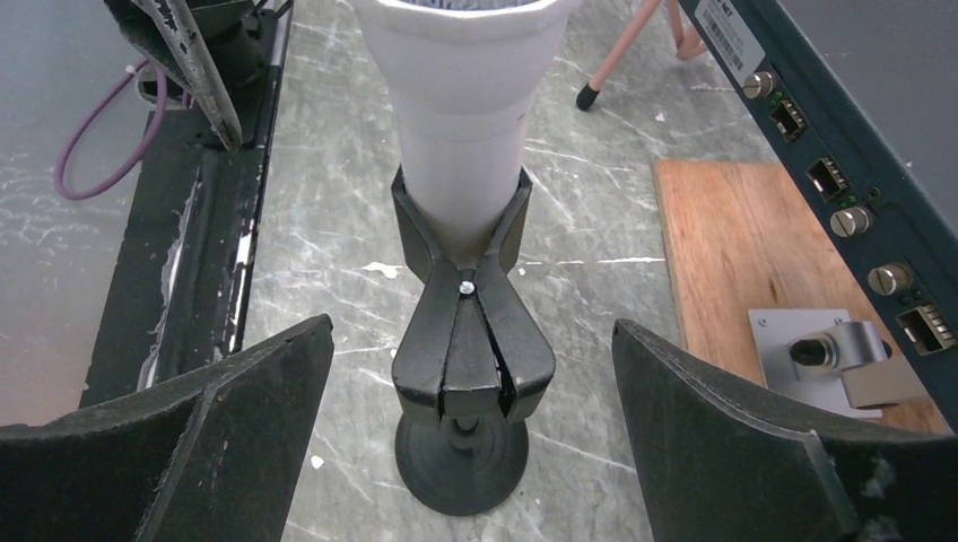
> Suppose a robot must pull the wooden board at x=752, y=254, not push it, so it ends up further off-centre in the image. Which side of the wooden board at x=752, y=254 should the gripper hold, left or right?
Right.
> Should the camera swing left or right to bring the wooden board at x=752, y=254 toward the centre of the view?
Right.
